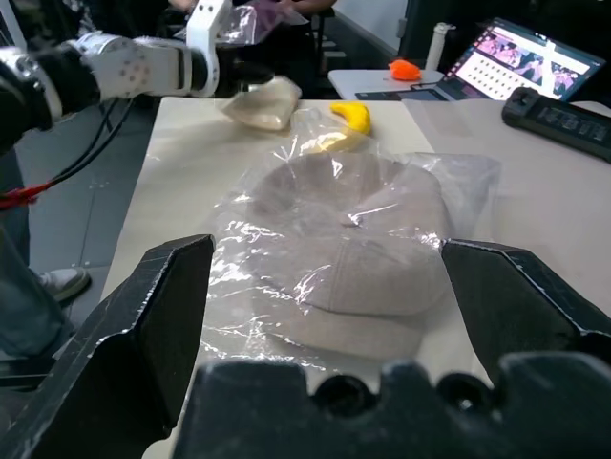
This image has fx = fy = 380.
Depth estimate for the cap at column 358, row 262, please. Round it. 27cm
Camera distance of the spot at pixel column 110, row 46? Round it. 36cm
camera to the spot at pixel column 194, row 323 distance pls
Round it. 8cm
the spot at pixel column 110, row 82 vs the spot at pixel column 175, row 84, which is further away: the spot at pixel column 175, row 84
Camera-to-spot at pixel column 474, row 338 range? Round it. 9cm
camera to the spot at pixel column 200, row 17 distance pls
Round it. 43cm
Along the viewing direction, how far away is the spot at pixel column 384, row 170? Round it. 35cm
